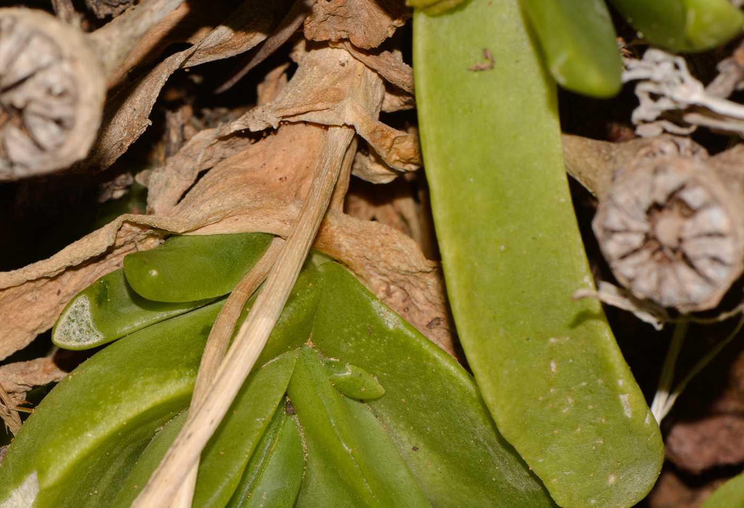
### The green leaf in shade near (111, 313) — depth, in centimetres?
About 7.5 cm from the camera.

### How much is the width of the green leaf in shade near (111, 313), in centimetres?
Somewhere near 0.6 cm.

